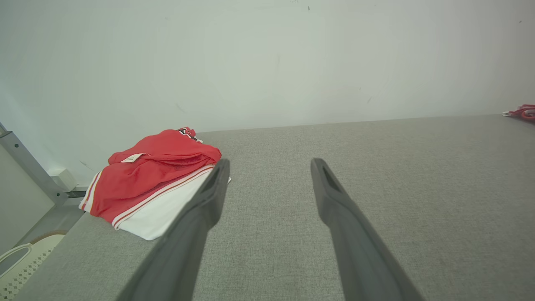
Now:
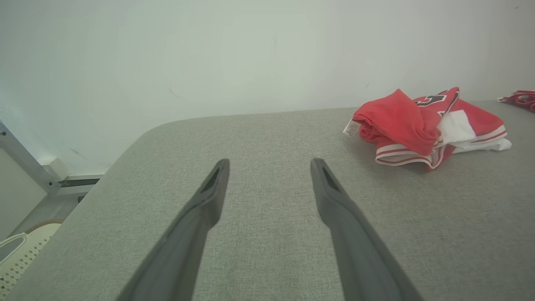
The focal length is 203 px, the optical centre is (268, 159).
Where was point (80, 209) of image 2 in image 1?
[81, 223]
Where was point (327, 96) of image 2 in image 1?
[329, 110]
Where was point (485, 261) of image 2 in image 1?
[487, 286]
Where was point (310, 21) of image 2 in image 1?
[311, 39]
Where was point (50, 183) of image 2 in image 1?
[58, 194]
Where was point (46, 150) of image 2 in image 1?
[54, 160]
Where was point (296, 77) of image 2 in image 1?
[298, 92]
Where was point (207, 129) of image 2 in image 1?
[209, 144]
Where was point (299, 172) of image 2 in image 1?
[296, 189]
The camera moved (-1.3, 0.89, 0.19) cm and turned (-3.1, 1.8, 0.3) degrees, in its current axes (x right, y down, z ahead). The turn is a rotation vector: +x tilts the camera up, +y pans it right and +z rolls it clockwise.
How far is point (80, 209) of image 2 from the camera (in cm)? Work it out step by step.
In image 1: (81, 223)
Lens distortion: too large to triangulate
Depth ≈ 30.2 cm
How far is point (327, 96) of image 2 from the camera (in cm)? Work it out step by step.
In image 1: (329, 110)
Lens distortion: small
Without the rotation = (329, 110) rotated by (3.1, -1.8, -0.3) degrees = (323, 98)
Parallax in x = 323 - 327 = -4 px, too small to triangulate
Depth ≈ 63.0 cm
